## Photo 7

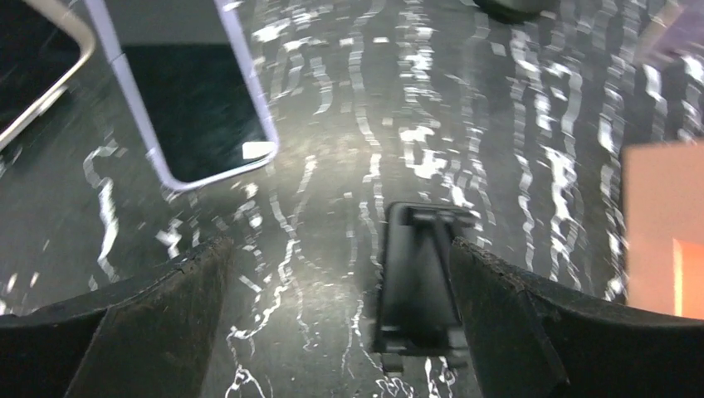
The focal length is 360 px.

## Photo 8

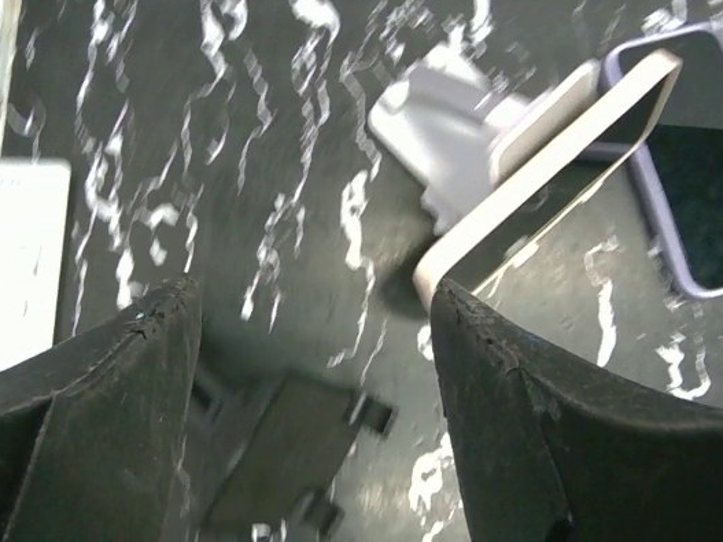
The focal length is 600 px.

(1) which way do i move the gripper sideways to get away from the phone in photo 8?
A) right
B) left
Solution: B
